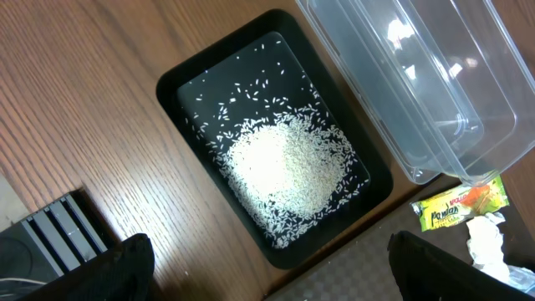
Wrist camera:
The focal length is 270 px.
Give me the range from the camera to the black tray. Approximately 345 millimetres.
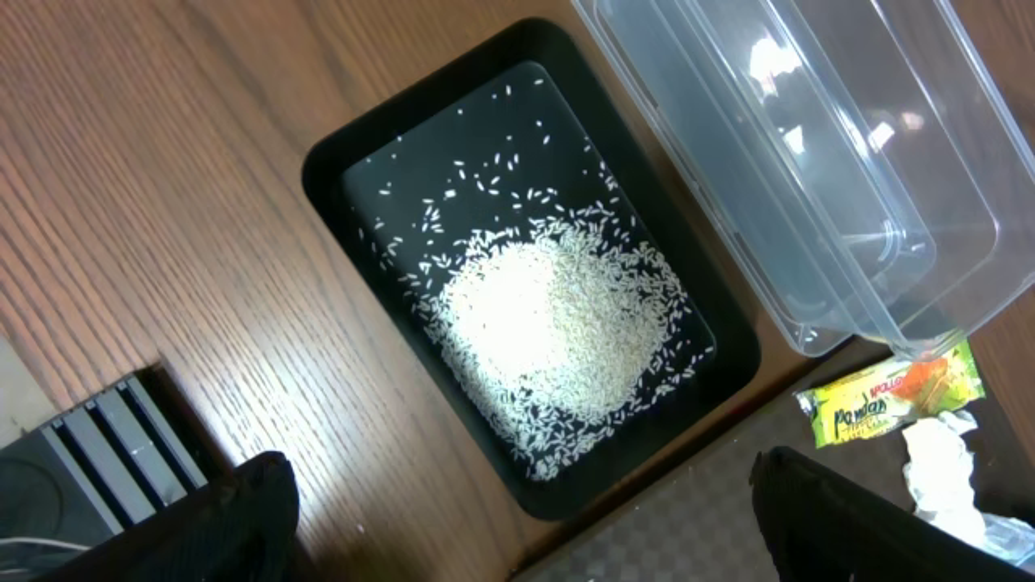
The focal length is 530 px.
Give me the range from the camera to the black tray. Approximately 350 millimetres.
